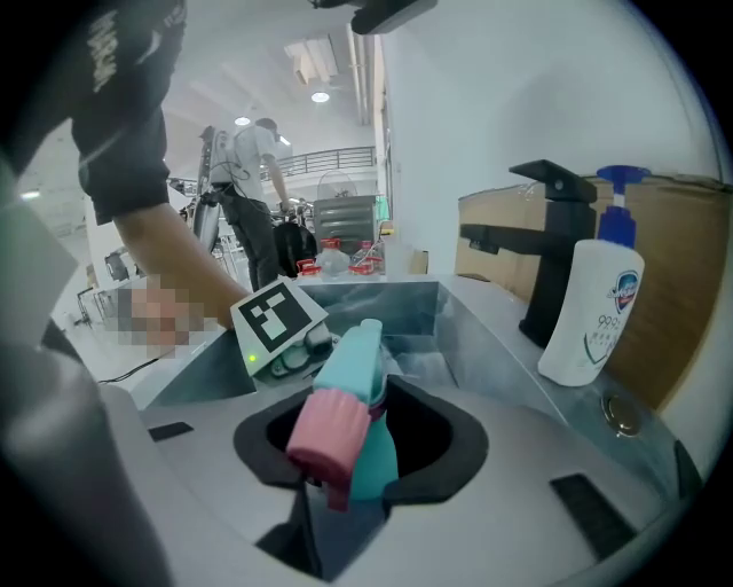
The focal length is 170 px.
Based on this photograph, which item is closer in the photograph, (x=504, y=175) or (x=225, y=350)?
(x=225, y=350)

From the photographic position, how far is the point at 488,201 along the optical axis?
0.346 m

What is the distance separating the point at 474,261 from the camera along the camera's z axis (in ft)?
1.429

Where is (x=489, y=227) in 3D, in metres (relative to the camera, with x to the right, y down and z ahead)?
(0.086, -0.041, 0.099)

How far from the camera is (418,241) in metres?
1.095

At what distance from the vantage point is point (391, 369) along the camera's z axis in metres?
0.297

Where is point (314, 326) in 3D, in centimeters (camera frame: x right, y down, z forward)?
(-4.8, 3.8, 16.5)

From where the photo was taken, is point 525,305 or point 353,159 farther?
point 353,159

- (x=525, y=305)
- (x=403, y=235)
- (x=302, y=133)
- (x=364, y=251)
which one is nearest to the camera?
(x=525, y=305)

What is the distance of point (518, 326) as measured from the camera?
0.558 ft

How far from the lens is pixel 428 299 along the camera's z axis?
359 mm

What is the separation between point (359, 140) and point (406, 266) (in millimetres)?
5325

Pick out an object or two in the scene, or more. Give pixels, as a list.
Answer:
- black faucet [550, 258]
- small round metal fitting [619, 415]
- white soap dispenser [590, 310]

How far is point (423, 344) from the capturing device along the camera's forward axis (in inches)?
13.98

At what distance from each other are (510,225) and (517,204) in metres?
0.044

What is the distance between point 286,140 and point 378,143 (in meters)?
2.856

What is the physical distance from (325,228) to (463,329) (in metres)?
1.267

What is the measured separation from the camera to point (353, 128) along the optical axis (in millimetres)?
4107
